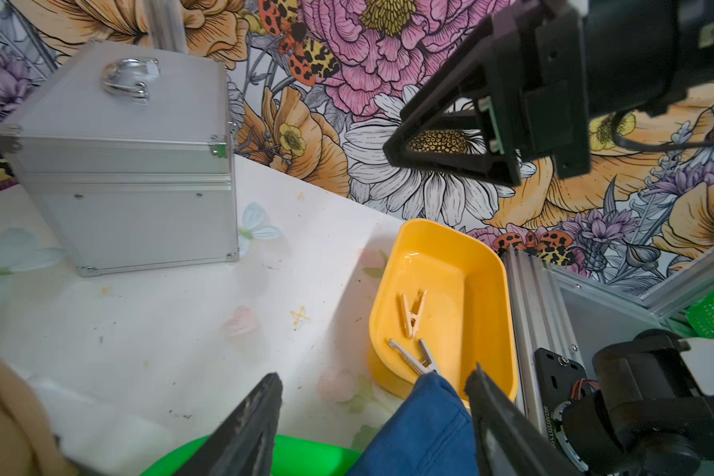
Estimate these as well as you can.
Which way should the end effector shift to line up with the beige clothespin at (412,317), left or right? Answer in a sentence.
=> To center on the beige clothespin at (412,317), the arm must translate right.
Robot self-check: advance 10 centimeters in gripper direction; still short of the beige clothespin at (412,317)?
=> yes
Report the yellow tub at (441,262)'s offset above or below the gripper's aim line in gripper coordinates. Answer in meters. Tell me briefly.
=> Move the gripper 0.161 meters down.
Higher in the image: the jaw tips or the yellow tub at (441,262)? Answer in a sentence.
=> In the image, the yellow tub at (441,262) appears higher than the jaw tips.
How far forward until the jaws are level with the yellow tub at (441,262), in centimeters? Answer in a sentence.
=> The yellow tub at (441,262) lies ahead of the gripper tips, along the gripper axis, by 33.4 centimeters.
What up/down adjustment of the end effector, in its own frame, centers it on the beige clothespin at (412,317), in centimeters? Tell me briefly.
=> Move the gripper 17.0 centimeters down.
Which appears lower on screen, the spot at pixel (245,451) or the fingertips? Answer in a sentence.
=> In the photo, the spot at pixel (245,451) appears lower than the fingertips.
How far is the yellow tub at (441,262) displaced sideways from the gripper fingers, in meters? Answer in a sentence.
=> Centering the tool tip on the yellow tub at (441,262) calls for a sideways translation of 0.109 meters right.
